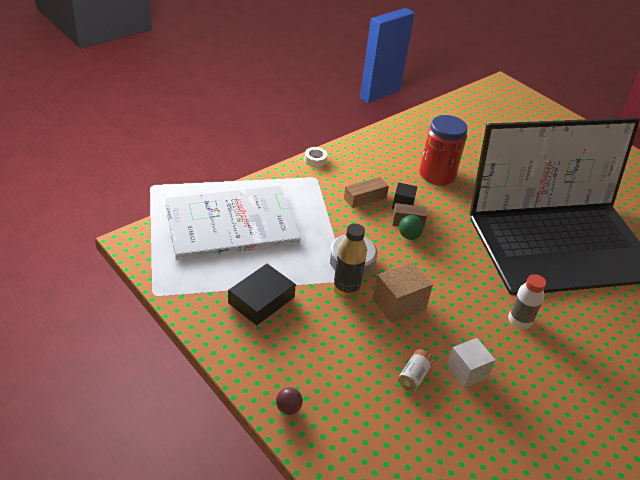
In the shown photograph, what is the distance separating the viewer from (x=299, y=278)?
4.063 feet

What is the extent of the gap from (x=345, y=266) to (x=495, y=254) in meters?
0.324

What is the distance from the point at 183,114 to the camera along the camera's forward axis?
9.375 ft

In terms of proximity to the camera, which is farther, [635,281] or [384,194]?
[384,194]

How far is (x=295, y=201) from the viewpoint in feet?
4.572

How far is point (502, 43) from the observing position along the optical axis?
3578 millimetres

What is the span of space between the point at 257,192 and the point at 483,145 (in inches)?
17.51

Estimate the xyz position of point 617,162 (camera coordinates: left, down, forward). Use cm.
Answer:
(-59.5, -15.5, 139.4)

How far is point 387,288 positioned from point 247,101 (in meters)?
1.979

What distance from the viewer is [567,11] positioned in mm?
3942

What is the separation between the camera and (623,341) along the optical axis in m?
1.194

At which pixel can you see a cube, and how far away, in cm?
(470, 362), 107.2 cm

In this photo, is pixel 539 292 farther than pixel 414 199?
No

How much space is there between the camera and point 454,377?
110.8 centimetres

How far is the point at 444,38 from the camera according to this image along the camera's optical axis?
3563 millimetres

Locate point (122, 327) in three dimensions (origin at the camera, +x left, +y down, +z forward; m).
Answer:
(0.574, 0.254, 2.026)

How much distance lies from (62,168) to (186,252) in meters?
1.497

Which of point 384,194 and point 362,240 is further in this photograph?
point 384,194
